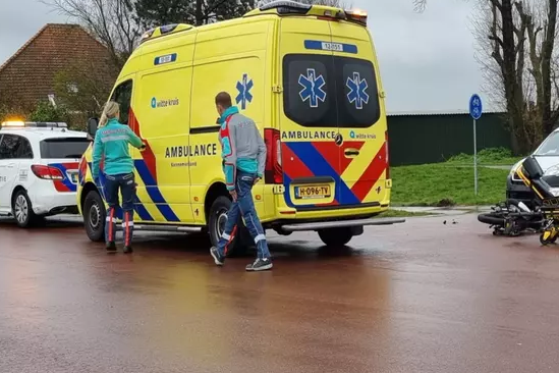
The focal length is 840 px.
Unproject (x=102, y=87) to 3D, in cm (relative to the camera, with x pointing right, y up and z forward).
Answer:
(-576, 323, 2740)

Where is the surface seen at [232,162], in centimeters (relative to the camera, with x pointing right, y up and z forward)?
(-52, 26, 926)

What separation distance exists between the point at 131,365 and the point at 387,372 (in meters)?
1.69

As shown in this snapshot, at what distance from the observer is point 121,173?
1125 centimetres

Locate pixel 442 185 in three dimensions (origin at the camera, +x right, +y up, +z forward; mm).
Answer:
(4279, 12, 21868)

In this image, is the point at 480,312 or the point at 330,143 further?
the point at 330,143

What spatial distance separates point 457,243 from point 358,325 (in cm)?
543

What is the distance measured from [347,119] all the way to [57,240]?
5.48m

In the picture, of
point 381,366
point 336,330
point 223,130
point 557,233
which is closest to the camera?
point 381,366

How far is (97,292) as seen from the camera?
8.30 metres

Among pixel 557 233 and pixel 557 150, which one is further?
pixel 557 150

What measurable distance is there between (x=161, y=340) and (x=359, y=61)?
5529 millimetres

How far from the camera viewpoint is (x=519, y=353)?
18.3ft

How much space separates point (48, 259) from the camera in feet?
35.8

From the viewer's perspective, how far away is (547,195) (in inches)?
473

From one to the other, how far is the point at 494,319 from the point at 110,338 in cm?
298

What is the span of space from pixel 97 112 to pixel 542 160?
1548 centimetres

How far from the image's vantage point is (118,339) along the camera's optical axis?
6310 millimetres

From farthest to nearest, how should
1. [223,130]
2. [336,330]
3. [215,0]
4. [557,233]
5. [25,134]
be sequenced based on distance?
[215,0] > [25,134] > [557,233] > [223,130] > [336,330]

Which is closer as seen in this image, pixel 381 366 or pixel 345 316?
pixel 381 366

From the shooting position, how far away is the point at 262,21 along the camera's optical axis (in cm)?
1007

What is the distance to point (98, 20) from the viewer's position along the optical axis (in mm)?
26937

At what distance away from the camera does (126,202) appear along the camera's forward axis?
37.2ft
